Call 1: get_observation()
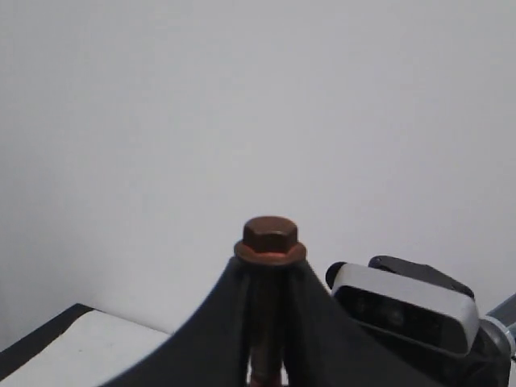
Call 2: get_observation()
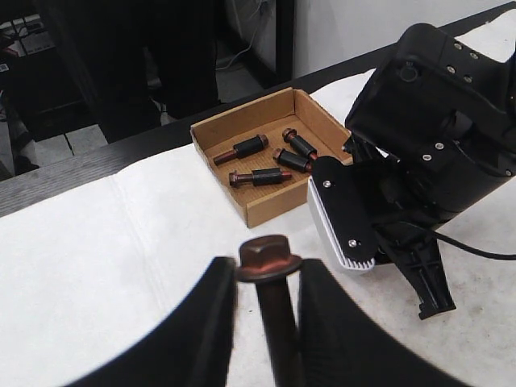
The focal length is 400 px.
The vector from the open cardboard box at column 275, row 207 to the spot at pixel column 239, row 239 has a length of 5.2 cm.
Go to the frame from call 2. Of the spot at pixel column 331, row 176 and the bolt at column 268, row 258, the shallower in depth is the bolt at column 268, row 258.
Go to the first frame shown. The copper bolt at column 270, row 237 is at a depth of 10.2 cm.
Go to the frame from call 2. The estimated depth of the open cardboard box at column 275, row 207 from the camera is 42.3 cm.
